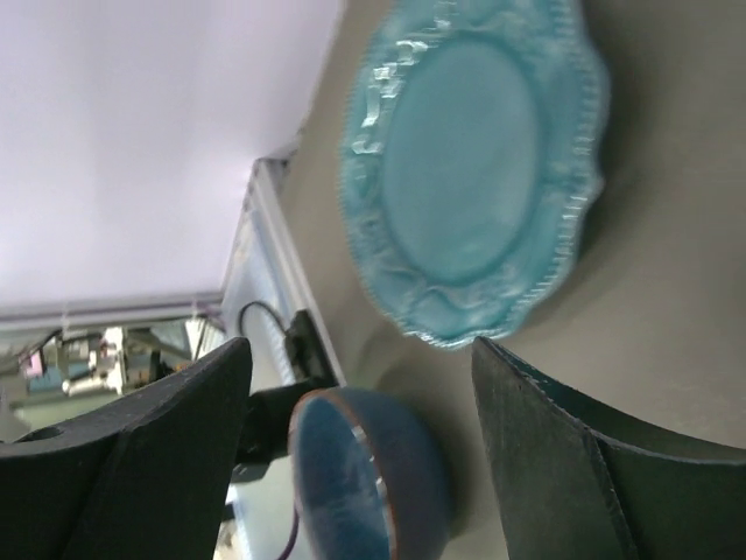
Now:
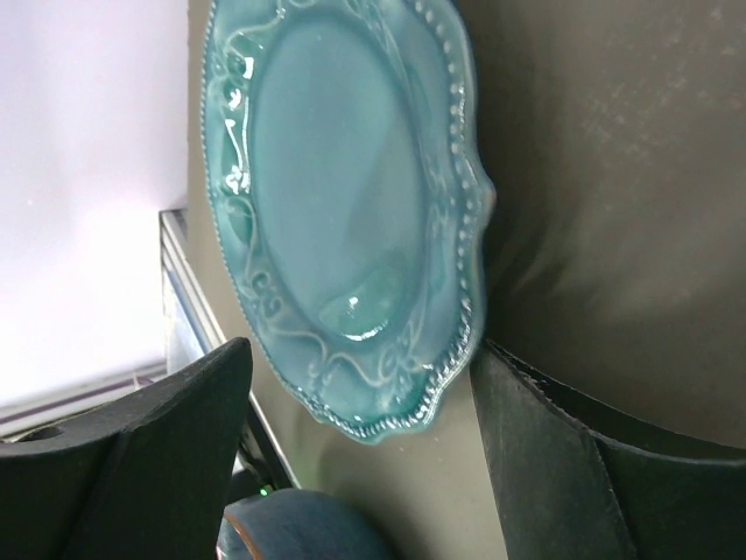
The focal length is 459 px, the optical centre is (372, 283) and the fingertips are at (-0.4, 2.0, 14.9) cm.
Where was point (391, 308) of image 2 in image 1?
[491, 254]
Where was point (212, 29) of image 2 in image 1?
[382, 27]
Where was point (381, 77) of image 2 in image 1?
[524, 93]
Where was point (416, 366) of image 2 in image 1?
[509, 292]
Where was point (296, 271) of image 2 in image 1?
[408, 221]
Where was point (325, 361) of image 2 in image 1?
[422, 290]
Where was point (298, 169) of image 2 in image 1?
[432, 145]
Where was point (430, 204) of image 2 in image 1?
[545, 183]
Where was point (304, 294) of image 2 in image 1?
[411, 240]
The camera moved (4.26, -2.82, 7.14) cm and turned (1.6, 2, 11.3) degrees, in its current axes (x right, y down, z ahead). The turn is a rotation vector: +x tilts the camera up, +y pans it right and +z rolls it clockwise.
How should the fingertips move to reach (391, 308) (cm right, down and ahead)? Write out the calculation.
Same point in image 1: (491, 254)
Lens distortion: small
Without the rotation = (491, 254) rotated by (-1.6, -2, -11.3) degrees = (467, 246)
Parallax in x = 467 - 391 = 76 px
Pixels from centre = 467 - 372 = 95 px
Depth = (focal length · move right - pixels from centre · move ahead) / parallax = (459 · 4.26 - 95 · 7.14) / 76 = (1955.34 - 678.3) / 76 = 1277.04 / 76 = 16.8 cm
Right of the camera = (x - centre x) · depth / focal length = (391 - 372) · 16.8 / 459 = 0.7 cm
Down from the camera = (y - centre y) · depth / focal length = (308 - 283) · 16.8 / 459 = 0.9 cm
From the fingertips = (right, down, depth) - fingertips = (0.7, 0.9, 16.8) - (-0.4, 2.0, 14.9) = (1.1, -1.1, 1.9) cm
Between the fingers? no
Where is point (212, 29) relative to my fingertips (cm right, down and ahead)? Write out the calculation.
Same point in image 1: (382, 27)
Lens distortion: small
Without the rotation = (382, 27) rotated by (-1.6, -2, -11.3) degrees = (318, 48)
Parallax in x = 318 - 212 = 106 px
Pixels from centre = 318 - 372 = -54 px
Depth = (focal length · move right - pixels from centre · move ahead) / parallax = (459 · 4.26 - (-54) · 7.14) / 106 = (1955.34 - (-385.56)) / 106 = 2340.9 / 106 = 22.1 cm
Right of the camera ≈ -7.9 cm
Down from the camera ≈ -12.4 cm
From the fingertips = (right, down, depth) - fingertips = (-7.9, -12.4, 22.1) - (-0.4, 2.0, 14.9) = (-7.5, -14.4, 7.2) cm
Between the fingers? no
